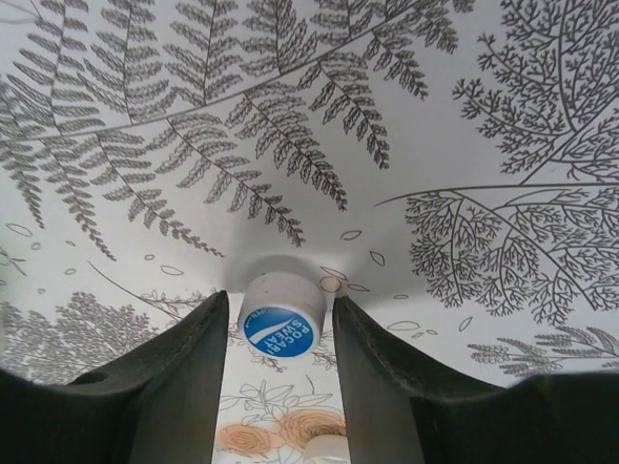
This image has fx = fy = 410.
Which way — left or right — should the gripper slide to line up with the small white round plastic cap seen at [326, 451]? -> Right.
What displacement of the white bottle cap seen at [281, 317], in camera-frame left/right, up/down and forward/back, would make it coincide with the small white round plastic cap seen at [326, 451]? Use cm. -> Right: 2.1 cm, down: 7.4 cm and forward: 6.1 cm.
